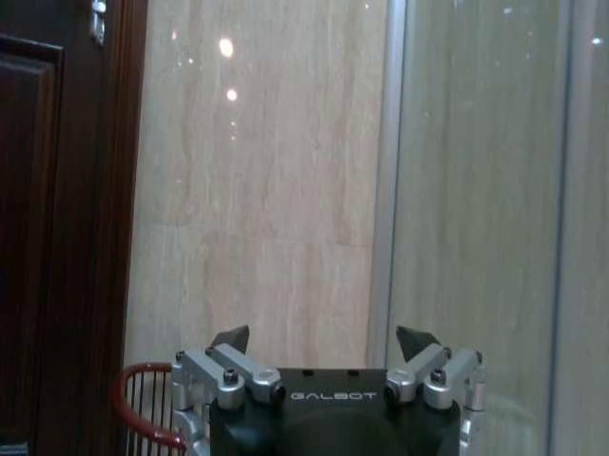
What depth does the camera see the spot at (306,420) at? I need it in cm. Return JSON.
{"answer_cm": 11.2}
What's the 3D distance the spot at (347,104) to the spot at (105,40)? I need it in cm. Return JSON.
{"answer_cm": 52.3}
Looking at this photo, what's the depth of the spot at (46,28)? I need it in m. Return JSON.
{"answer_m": 0.637}
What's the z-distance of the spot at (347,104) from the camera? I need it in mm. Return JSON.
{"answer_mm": 663}
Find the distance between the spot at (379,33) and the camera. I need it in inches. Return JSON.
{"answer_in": 26.8}
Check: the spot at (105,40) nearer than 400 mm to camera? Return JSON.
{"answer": false}
